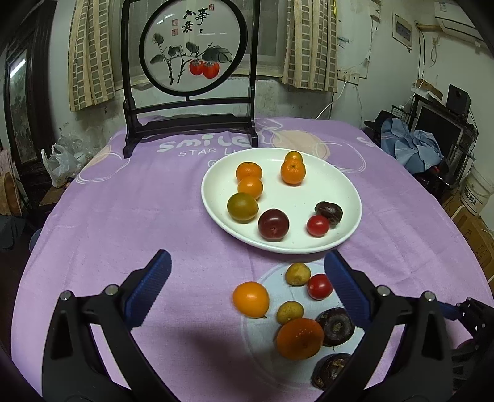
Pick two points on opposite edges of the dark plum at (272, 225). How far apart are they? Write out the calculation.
Real span ≈ 3.7 cm
Edges: (258, 225), (289, 225)
Span in the image = 289 - 258 = 31 px
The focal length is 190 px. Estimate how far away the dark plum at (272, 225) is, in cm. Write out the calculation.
Depth = focal length · real span / span in the image = 190 · 3.7 / 31 = 22.7 cm
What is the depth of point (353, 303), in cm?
6.9
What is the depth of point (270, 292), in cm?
19.2
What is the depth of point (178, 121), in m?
0.469
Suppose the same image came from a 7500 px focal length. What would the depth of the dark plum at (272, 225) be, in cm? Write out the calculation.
Depth = focal length · real span / span in the image = 7500 · 3.7 / 31 = 895.2 cm
